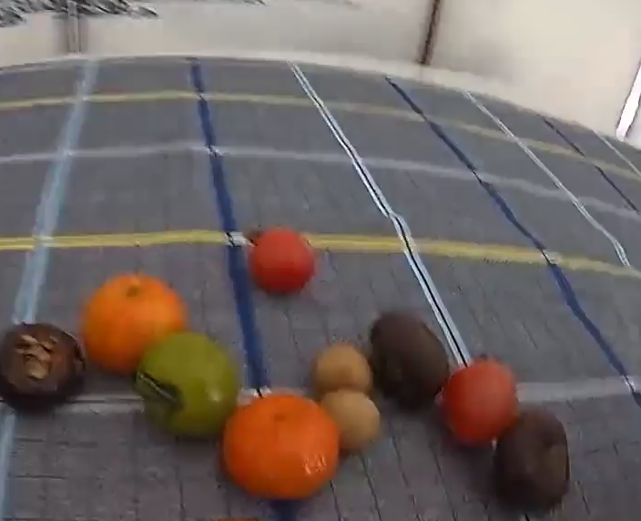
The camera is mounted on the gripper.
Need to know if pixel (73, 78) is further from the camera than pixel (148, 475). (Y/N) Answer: Y
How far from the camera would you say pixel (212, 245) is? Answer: 27.9 cm
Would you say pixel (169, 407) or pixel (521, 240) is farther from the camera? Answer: pixel (521, 240)
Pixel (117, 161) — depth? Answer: 33.3 cm
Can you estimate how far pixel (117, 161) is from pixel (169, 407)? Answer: 20.4 cm
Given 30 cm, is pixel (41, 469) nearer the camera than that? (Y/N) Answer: Y
